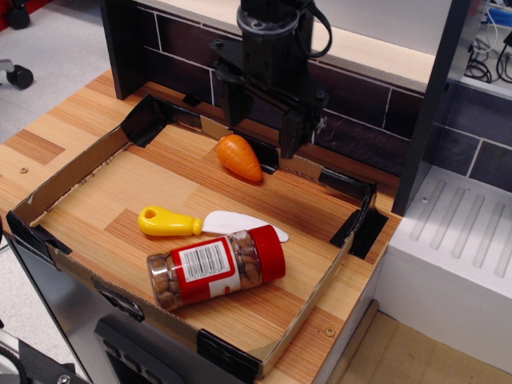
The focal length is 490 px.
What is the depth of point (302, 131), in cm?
35.1
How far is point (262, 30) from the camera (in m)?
0.30
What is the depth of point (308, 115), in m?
0.34
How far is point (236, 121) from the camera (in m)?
0.40
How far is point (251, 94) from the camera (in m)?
0.37
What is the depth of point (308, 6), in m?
0.32
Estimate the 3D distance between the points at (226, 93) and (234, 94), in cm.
0.8
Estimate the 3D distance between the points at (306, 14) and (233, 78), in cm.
7.7
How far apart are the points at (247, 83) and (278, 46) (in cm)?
5.8
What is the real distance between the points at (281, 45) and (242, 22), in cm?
2.9
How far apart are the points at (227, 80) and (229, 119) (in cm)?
4.0
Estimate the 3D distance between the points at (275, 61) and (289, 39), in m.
0.02
